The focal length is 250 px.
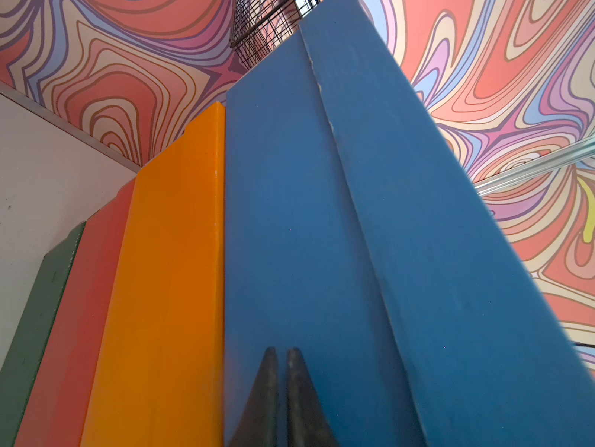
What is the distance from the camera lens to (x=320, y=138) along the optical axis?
0.134 meters

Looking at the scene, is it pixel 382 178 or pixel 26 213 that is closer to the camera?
pixel 382 178

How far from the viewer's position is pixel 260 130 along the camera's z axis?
163 mm

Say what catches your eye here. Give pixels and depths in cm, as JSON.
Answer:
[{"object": "blue shoebox", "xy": [293, 232], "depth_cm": 12.2}]

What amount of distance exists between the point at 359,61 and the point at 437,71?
1.591 feet

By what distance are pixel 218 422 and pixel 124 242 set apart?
0.165 metres

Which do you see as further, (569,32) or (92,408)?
(569,32)

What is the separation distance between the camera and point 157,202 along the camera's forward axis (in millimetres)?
196

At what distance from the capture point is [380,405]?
8.1cm

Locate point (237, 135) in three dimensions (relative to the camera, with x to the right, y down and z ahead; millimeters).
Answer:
(-43, -59, 175)

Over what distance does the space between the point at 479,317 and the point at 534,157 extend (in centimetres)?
91.3

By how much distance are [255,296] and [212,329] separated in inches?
1.10

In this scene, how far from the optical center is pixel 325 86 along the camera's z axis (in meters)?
0.144

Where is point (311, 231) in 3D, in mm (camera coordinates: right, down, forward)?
(6, 3, 117)

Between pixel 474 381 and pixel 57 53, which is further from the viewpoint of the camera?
pixel 57 53

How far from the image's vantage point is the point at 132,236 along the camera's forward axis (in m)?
0.200

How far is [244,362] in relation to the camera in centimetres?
11.1

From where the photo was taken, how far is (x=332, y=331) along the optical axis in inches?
3.80
